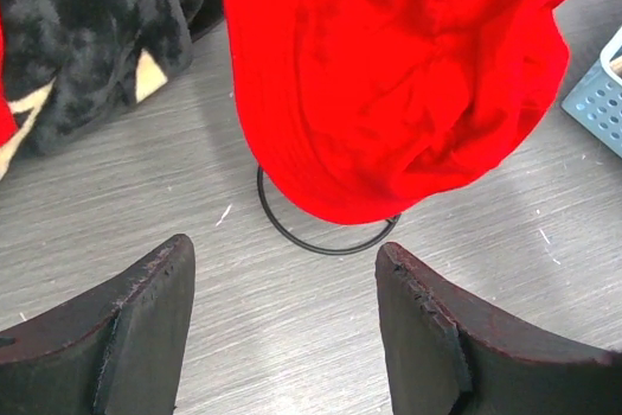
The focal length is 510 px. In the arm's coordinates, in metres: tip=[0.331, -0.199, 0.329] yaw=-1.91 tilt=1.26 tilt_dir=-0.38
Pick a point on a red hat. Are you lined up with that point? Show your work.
Red hat: at (399, 52)
Where the gripper would land if lowered vertically: (242, 347)
Error right in the picture ≈ 0.058 m
Error up in the picture ≈ 0.105 m
Picture right, in the arm's axes = (cos(yaw), sin(yaw)) = (cos(-1.91), sin(-1.91)) = (-0.333, -0.943)
Picture up, in the arm's axes = (-sin(yaw), cos(yaw)) = (0.943, -0.333)
Move = error right × picture right + error up × picture up = 0.058 × (-0.333, -0.943) + 0.105 × (0.943, -0.333) = (0.080, -0.090) m
Goal = tip + move = (0.331, -0.199) + (0.080, -0.090) = (0.411, -0.289) m
Distance to move = √(0.080² + (-0.090)²) = 0.120 m
Lined up (within 0.02 m)? 0.120 ≥ 0.02, so no
